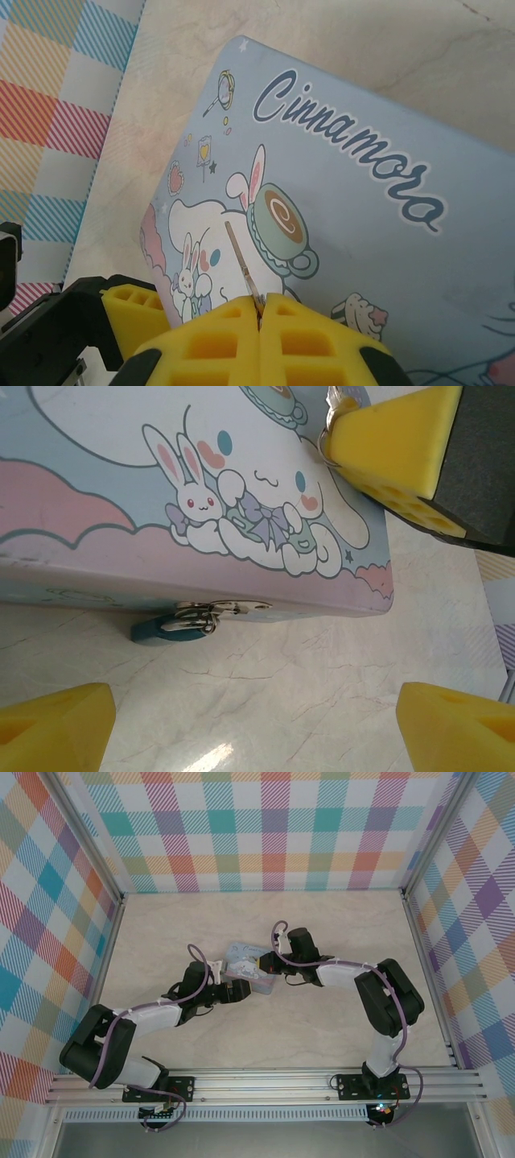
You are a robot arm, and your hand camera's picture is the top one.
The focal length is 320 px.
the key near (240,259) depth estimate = 12.5 cm
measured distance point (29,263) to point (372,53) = 66.8 cm
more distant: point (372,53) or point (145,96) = point (145,96)
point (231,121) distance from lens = 14.7 cm
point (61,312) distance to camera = 18.9 cm
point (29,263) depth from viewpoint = 58.5 cm
